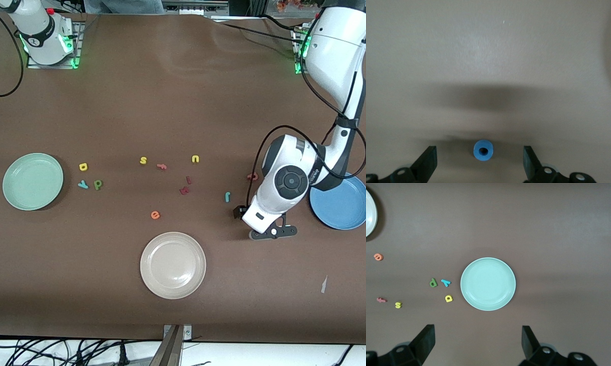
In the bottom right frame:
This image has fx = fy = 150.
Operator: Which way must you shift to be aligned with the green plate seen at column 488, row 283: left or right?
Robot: right
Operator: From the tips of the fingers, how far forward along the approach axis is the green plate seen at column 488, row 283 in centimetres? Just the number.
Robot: 38.9
